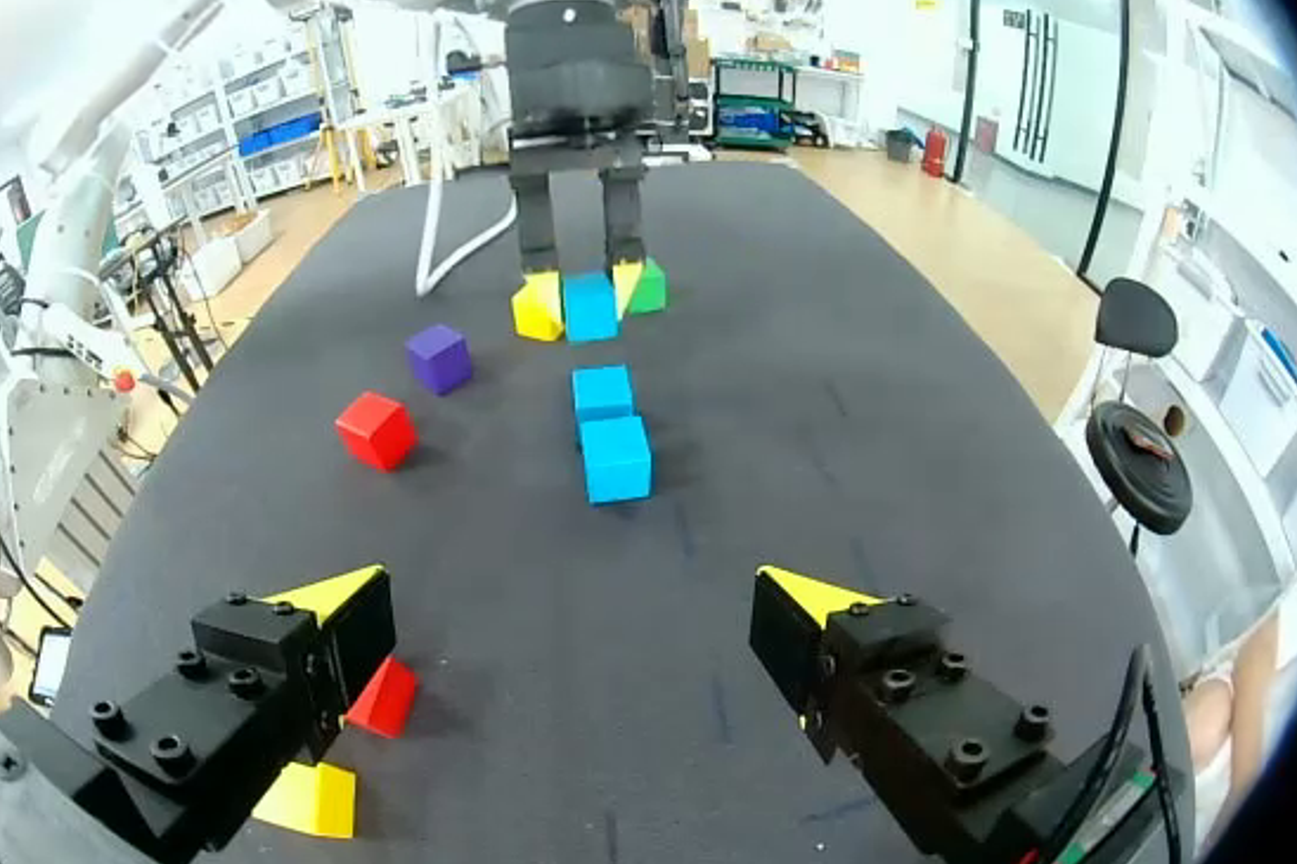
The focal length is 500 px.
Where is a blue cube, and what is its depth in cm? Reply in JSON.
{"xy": [614, 446], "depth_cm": 23.5}
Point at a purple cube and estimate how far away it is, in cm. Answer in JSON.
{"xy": [436, 356], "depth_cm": 29.9}
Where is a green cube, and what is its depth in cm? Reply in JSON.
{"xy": [652, 297], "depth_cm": 36.5}
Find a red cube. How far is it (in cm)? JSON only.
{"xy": [377, 434], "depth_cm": 25.2}
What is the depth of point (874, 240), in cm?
46.7
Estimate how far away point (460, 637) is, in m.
0.193
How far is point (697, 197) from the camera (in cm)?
55.8
